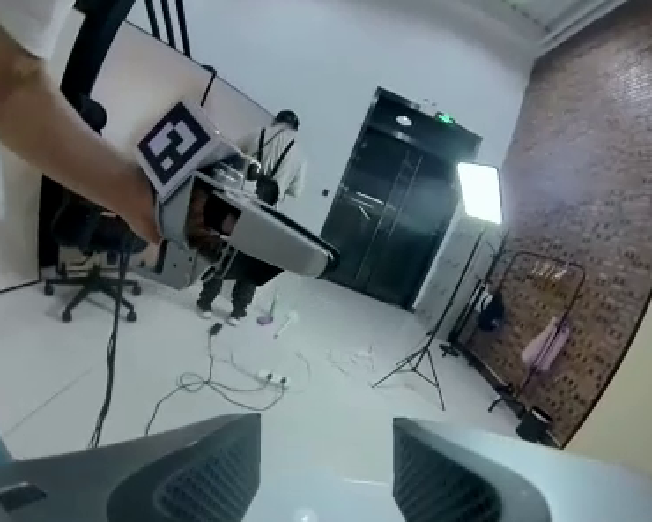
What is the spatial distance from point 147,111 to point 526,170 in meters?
4.401

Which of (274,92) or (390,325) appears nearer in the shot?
(390,325)

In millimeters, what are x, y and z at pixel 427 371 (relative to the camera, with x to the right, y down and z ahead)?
(944, 1008, 2237)

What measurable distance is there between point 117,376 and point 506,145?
5525 millimetres

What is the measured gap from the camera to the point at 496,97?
3.713 meters

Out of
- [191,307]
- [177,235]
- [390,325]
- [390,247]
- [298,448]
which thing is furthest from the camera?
[390,247]

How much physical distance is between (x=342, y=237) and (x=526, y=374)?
10.226 feet

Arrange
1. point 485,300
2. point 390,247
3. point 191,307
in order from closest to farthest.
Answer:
point 191,307
point 485,300
point 390,247

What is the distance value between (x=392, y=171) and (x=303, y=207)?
4.890 feet

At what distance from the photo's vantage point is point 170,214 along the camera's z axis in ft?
0.595

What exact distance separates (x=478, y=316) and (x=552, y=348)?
1061 millimetres

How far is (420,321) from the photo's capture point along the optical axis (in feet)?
12.993

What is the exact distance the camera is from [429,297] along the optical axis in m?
4.045

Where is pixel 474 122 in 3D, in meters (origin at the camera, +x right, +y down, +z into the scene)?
(2.407, -2.311, 3.820)

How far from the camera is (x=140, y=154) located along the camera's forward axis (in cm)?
18.1

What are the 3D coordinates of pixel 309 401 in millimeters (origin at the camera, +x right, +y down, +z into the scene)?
(-94, 773, 1344)

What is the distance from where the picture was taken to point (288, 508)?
368 mm

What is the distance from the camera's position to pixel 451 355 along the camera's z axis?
2.963 metres

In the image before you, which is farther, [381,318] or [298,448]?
[381,318]

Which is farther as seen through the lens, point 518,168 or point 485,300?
point 518,168

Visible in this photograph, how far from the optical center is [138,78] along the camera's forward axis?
1.412 metres

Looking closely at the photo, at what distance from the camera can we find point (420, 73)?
3.703m

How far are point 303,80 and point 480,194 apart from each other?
3.550 meters
